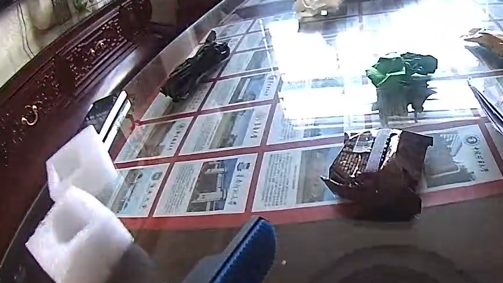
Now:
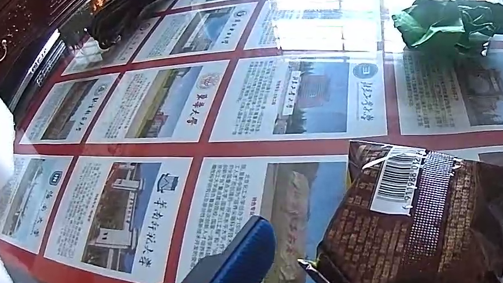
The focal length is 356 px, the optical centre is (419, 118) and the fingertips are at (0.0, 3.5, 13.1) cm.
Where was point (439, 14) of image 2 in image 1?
[391, 66]
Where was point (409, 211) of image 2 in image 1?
[368, 152]
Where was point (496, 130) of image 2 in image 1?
[424, 123]
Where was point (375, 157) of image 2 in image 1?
[355, 134]
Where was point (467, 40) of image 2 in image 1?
[409, 78]
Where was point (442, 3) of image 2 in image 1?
[393, 59]
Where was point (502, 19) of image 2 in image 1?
[431, 64]
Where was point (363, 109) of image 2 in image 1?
[352, 122]
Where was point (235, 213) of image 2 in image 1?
[285, 174]
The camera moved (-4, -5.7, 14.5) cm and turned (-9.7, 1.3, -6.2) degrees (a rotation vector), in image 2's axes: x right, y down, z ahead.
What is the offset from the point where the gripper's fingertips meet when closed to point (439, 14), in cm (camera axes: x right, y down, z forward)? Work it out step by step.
Same point in image 1: (391, 66)
Lens distortion: small
Corrected for the turn = (391, 66) rotated by (9.7, -1.3, 6.2) degrees = (391, -1)
Shift in x = 391 - 439 = -48 px
Pixels from centre = 391 - 419 = -28 px
Depth = (focal length · move right - pixels from centre · move ahead) / shift = (356 · (-4) - (-28) · 14.5) / (-48) = (-1424 - (-406)) / (-48) = -1018 / (-48) = 21.2 cm
Right of the camera ≈ 1.2 cm
Down from the camera ≈ -6.4 cm
Offset = (right, down, depth) - fingertips = (1.2, -6.4, 21.2) - (0.0, 3.5, 13.1) = (1.2, -9.9, 8.1) cm
If I closed now, would that point be between the fingertips? no
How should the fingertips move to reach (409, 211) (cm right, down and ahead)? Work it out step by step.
Same point in image 1: (368, 152)
Lens distortion: small
Corrected for the turn = (368, 152) rotated by (9.7, -1.3, 6.2) degrees = (360, 86)
Shift in y = 86 - 211 = -125 px
Pixels from centre = 86 - 118 = -32 px
Depth = (focal length · move down - pixels from centre · move ahead) / shift = (356 · (-5.7) - (-32) · 14.5) / (-125) = (-2029.2 - (-464)) / (-125) = -1565.2 / (-125) = 12.5 cm
Right of the camera = (x - centre x) · depth / focal length = (409 - 419) · 12.5 / 356 = -0.4 cm
Down from the camera = (y - centre y) · depth / focal length = (211 - 118) · 12.5 / 356 = 3.3 cm
Offset = (right, down, depth) - fingertips = (-0.4, 3.3, 12.5) - (0.0, 3.5, 13.1) = (-0.4, -0.2, -0.6) cm
If I closed now, would that point be between the fingertips? yes
